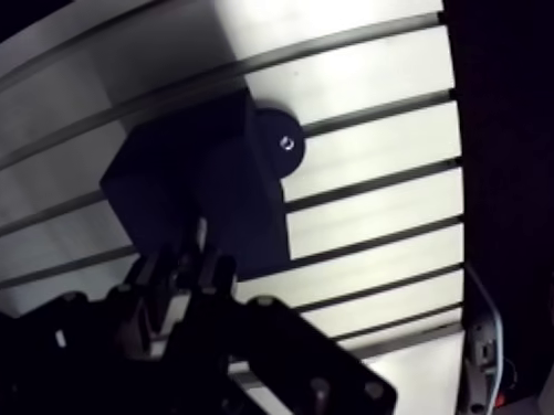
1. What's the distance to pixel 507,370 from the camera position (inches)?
~84.1 inches.
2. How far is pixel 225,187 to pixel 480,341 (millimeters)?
~319 millimeters.
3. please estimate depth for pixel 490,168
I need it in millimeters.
~1386 millimeters.
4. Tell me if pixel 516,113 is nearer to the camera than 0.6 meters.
No.
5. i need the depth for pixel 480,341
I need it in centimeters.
~37.0 centimeters.
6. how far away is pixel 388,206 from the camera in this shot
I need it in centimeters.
~29.0 centimeters.
